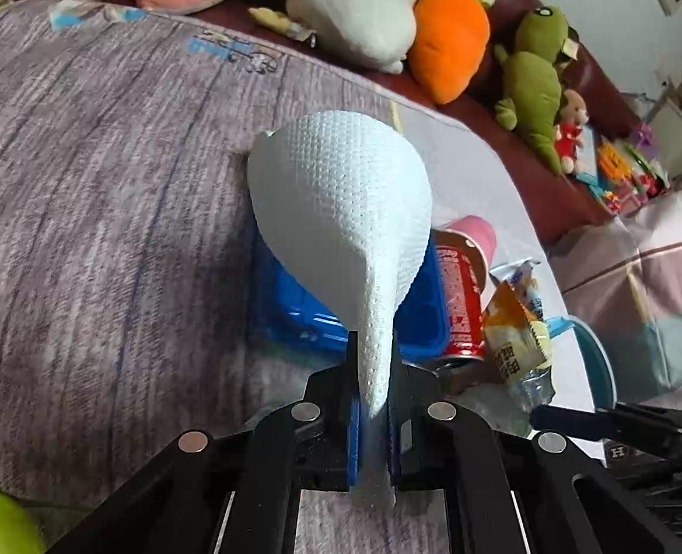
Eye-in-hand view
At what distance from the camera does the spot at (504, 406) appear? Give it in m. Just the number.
0.223
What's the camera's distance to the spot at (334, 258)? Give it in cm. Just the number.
10.5
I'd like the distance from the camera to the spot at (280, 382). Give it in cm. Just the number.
21.7
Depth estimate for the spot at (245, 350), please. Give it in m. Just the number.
0.218
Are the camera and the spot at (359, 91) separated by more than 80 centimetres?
No.
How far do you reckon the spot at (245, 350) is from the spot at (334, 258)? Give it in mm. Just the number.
137
